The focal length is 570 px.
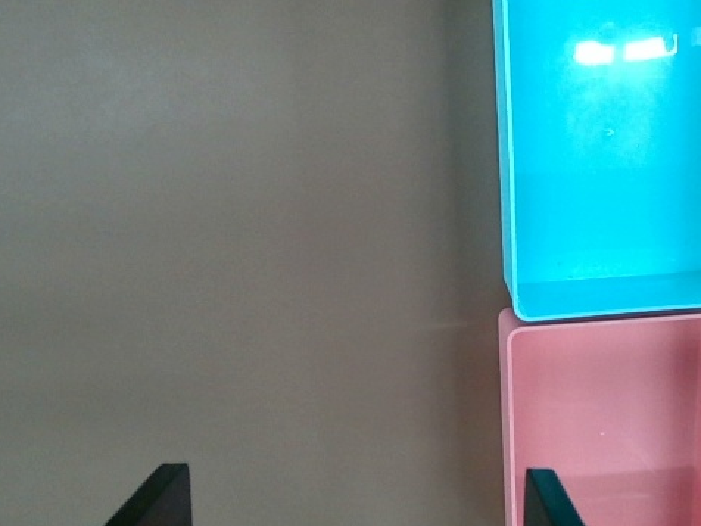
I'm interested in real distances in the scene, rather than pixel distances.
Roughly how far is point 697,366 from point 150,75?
0.652m

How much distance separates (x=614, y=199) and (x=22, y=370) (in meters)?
0.667

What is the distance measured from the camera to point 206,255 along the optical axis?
61.4 cm

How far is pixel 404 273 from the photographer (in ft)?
1.969

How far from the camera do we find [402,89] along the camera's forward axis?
0.566 meters

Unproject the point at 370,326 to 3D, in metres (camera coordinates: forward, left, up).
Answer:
(0.614, -0.022, -0.068)

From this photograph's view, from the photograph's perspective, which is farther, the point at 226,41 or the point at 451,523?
the point at 451,523

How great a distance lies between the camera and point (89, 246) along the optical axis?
0.623 m

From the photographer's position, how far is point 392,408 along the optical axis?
0.631 metres

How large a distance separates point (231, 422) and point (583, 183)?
462 millimetres

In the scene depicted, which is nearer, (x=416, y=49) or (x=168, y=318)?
(x=416, y=49)

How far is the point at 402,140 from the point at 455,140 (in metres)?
0.053

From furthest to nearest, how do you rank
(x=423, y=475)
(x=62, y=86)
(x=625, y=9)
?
(x=423, y=475)
(x=62, y=86)
(x=625, y=9)

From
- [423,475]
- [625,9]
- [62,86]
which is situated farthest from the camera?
[423,475]

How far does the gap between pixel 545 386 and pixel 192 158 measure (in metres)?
0.448

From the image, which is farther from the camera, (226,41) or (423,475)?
(423,475)

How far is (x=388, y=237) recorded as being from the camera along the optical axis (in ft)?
1.952

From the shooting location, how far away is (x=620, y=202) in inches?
22.47

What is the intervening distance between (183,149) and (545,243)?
0.386 m

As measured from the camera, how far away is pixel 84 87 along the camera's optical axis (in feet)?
1.943

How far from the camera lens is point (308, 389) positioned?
0.634m

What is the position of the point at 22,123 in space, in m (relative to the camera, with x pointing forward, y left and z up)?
(0.604, 0.330, 0.141)

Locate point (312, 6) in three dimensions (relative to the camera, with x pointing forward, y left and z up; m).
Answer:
(0.559, 0.036, 0.248)
